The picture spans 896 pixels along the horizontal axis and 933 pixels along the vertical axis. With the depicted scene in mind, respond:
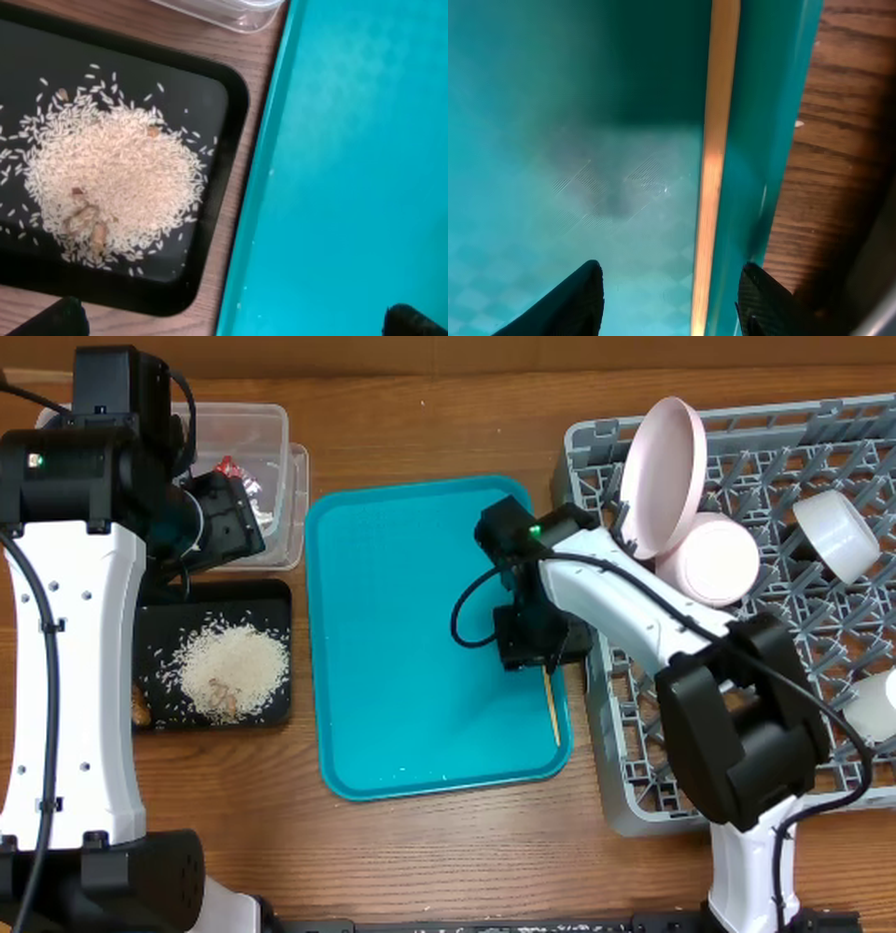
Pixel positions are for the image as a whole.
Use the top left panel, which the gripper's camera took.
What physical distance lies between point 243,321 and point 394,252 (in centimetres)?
14.0

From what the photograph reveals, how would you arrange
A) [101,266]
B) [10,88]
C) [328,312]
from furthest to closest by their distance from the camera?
[328,312] → [101,266] → [10,88]

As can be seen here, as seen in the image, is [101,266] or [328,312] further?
[328,312]

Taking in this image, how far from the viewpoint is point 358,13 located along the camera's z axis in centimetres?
34.2

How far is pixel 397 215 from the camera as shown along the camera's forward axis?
37.0 cm

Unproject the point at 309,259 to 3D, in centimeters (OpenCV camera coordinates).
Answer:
(7.1, 7.6, 37.0)

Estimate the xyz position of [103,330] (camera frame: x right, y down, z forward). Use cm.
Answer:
(-9.7, 13.1, 36.5)

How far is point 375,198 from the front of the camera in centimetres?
36.6

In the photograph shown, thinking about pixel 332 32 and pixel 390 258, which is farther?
pixel 390 258

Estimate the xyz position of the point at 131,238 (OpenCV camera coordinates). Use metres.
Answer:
(-0.071, 0.055, 0.350)

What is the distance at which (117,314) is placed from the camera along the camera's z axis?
364 millimetres

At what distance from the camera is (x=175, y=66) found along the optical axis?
33.4 centimetres

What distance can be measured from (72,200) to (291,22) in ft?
0.69

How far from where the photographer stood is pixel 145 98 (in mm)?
336

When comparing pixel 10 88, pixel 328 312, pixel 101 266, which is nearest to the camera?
pixel 10 88

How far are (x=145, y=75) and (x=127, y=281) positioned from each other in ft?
0.53

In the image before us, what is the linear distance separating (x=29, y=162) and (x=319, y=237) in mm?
233

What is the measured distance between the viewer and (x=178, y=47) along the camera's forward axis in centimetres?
33.6

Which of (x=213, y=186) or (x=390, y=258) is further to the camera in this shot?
(x=390, y=258)

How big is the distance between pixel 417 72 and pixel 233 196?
0.18 meters

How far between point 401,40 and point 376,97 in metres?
0.05

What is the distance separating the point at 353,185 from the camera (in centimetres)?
36.3

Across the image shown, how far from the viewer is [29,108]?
33.0 cm
